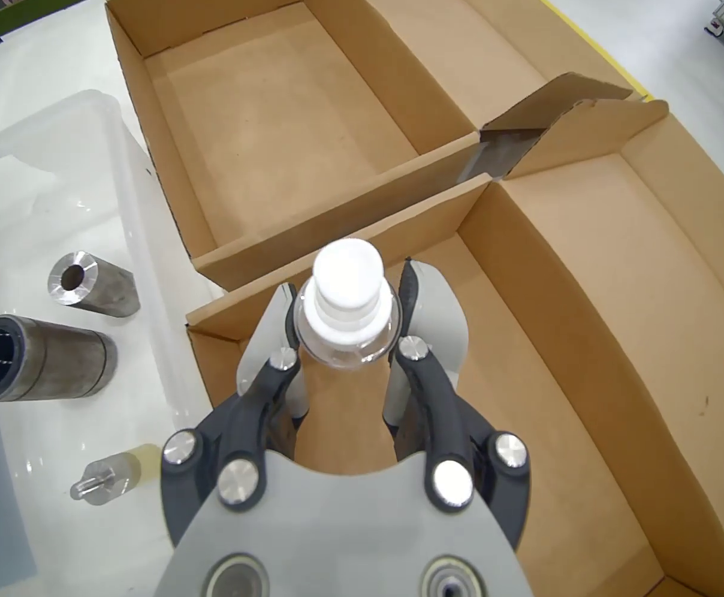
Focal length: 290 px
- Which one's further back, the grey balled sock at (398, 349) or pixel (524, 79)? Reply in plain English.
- I can't see the grey balled sock here.
